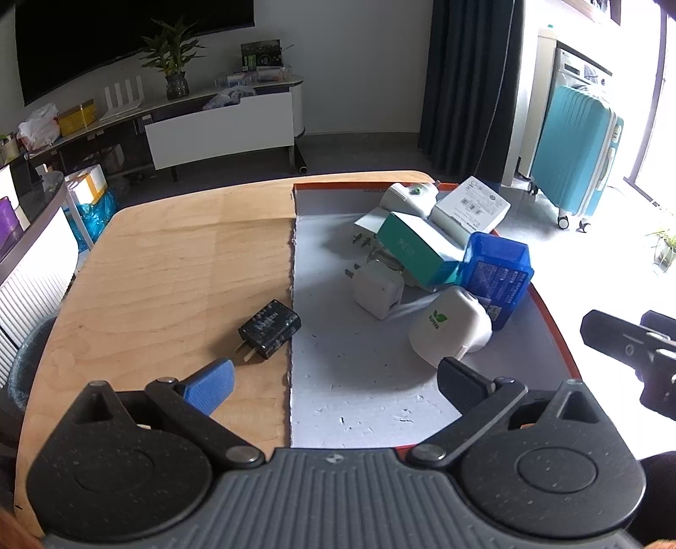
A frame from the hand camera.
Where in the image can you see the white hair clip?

no white hair clip visible

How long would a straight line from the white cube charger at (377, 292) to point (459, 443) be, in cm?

21.5

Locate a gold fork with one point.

gold fork not visible

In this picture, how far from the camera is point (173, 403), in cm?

7.8

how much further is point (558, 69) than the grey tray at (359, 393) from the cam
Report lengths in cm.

71.7

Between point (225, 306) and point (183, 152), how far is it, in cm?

106.1

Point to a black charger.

(269, 328)

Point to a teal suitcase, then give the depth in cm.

(579, 156), 90.8 cm

